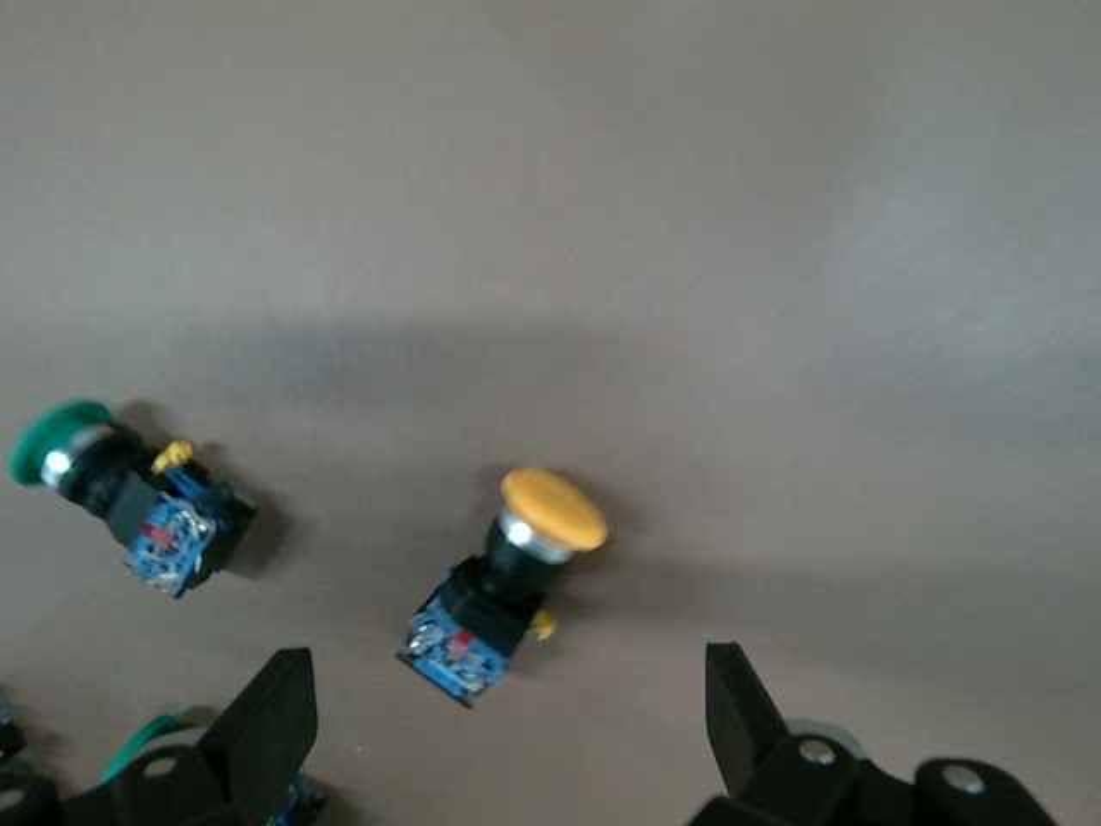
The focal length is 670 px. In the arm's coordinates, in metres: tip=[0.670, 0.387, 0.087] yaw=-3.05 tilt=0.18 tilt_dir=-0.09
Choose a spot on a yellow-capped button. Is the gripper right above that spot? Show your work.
Yellow-capped button: at (499, 575)
Where the gripper would land: (550, 582)
Gap right in the image ≈ -0.017 m
Gap up in the image ≈ 0.003 m
Image right, in the arm's axes = (cos(yaw), sin(yaw)) = (cos(-3.05), sin(-3.05)) = (-0.996, -0.091)
Image up, in the arm's axes = (-sin(yaw), cos(yaw)) = (0.091, -0.996)
Move = gap right × image right + gap up × image up = -0.017 × (-0.996, -0.091) + 0.003 × (0.091, -0.996) = (0.017, -0.001) m
New position = tip + move = (0.670, 0.387) + (0.017, -0.001) = (0.687, 0.386) m
Distance to move = √(0.017² + (-0.001)²) = 0.017 m
Lined up (within 0.02 m)? 0.017 < 0.02, so yes
